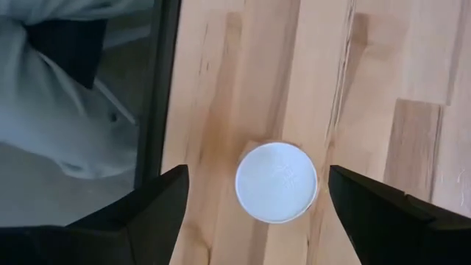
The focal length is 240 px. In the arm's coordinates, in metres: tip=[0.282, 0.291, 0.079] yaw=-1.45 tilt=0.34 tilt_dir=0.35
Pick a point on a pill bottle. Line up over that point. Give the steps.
Pill bottle: at (277, 182)
Spot straight below the gripper: (262, 166)
Offset right in the picture ≈ 0.008 m
Offset up in the picture ≈ -0.010 m
Picture right, in the arm's axes = (cos(yaw), sin(yaw)) = (cos(-1.45), sin(-1.45)) = (0.121, -0.993)
Picture up, in the arm's axes = (-sin(yaw), cos(yaw)) = (0.993, 0.121)
Move = offset right × picture right + offset up × picture up = 0.008 × (0.121, -0.993) + (-0.010) × (0.993, 0.121) = (-0.009, -0.009) m
Target = tip + move = (0.282, 0.291) + (-0.009, -0.009) = (0.273, 0.282) m
Distance to move = √((-0.009)² + (-0.009)²) = 0.013 m
Lined up before the move (within 0.02 m)? 0.013 < 0.02, so yes
